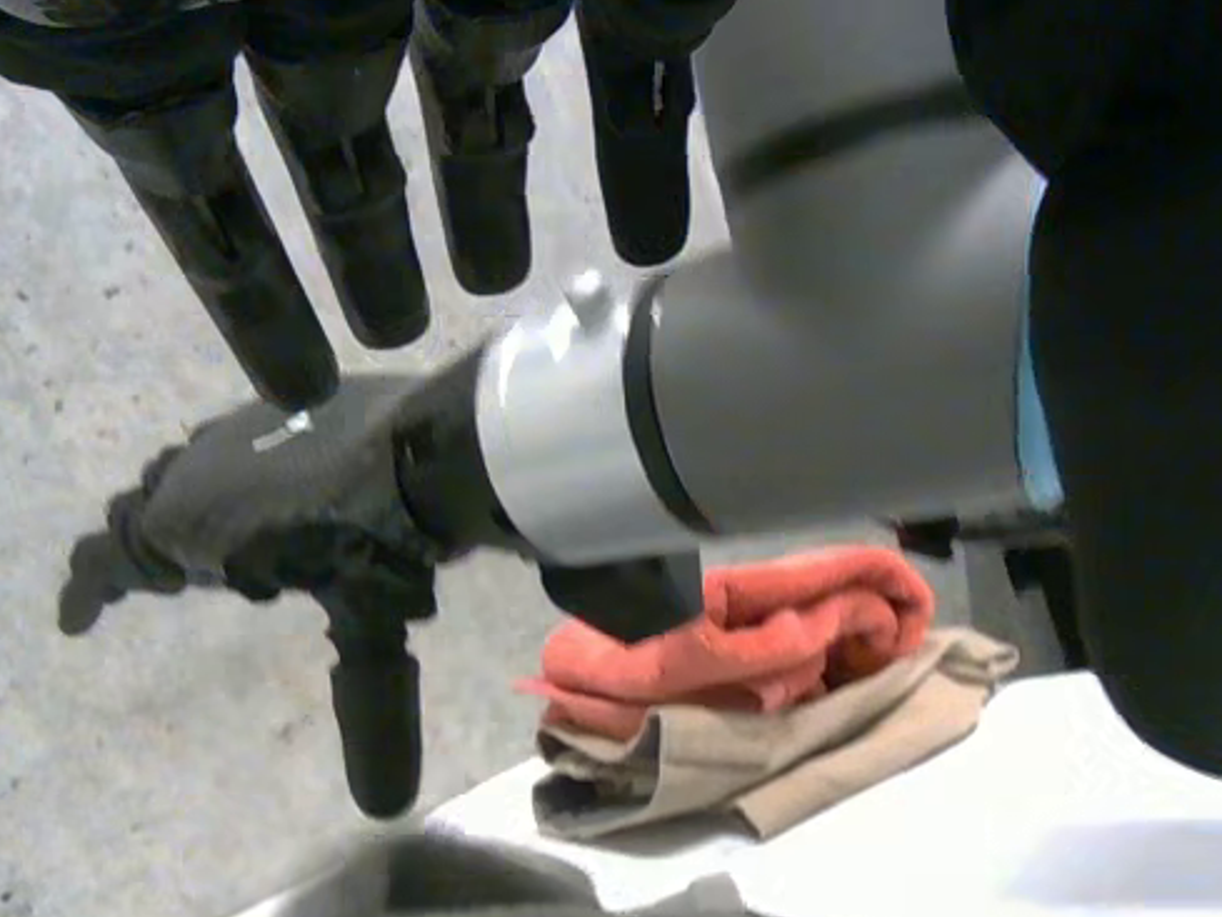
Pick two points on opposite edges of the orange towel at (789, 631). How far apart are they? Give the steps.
Physical size ≈ 24.8 cm
Edge pixels: (525, 683), (932, 603)
Apparent size = √((932 - 525)² + (683 - 603)²) = 415 px
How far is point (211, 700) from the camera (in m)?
0.696
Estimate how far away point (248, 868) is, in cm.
69.6
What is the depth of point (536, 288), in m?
1.000
